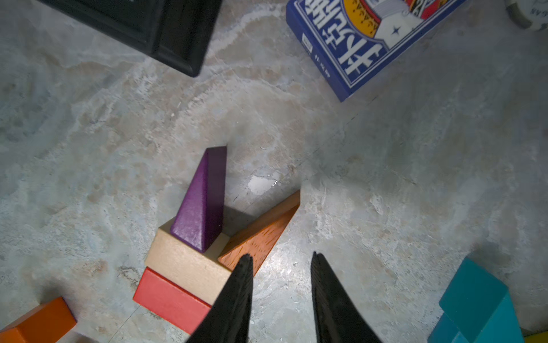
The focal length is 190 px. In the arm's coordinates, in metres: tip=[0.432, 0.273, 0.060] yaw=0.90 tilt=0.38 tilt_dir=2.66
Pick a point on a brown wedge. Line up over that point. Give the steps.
Brown wedge: pixel (261, 231)
Spot straight below the gripper: (284, 234)
Gap right in the image ≈ -0.014 m
Gap up in the image ≈ 0.011 m
Image right, in the arm's axes = (cos(yaw), sin(yaw)) = (cos(0.90), sin(0.90)) = (0.622, 0.783)
Image up, in the arm's axes = (-sin(yaw), cos(yaw)) = (-0.783, 0.622)
Move = gap right × image right + gap up × image up = -0.014 × (0.622, 0.783) + 0.011 × (-0.783, 0.622) = (-0.017, -0.004) m
New position = tip + move = (0.432, 0.273) + (-0.017, -0.004) = (0.415, 0.269) m
Length of the move = √((-0.017)² + (-0.004)²) = 0.017 m
Lined up already (within 0.02 m)? 0.017 < 0.02, so yes
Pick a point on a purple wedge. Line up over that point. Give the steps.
Purple wedge: pixel (202, 204)
Spot straight below the gripper: (284, 234)
Gap right in the image ≈ -0.052 m
Gap up in the image ≈ 0.027 m
Image right, in the arm's axes = (cos(yaw), sin(yaw)) = (cos(0.90), sin(0.90)) = (0.622, 0.783)
Image up, in the arm's axes = (-sin(yaw), cos(yaw)) = (-0.783, 0.622)
Move = gap right × image right + gap up × image up = -0.052 × (0.622, 0.783) + 0.027 × (-0.783, 0.622) = (-0.053, -0.024) m
New position = tip + move = (0.432, 0.273) + (-0.053, -0.024) = (0.379, 0.249) m
Length of the move = √((-0.053)² + (-0.024)²) = 0.058 m
Lined up already (within 0.02 m)? 0.058 ≥ 0.02, so no
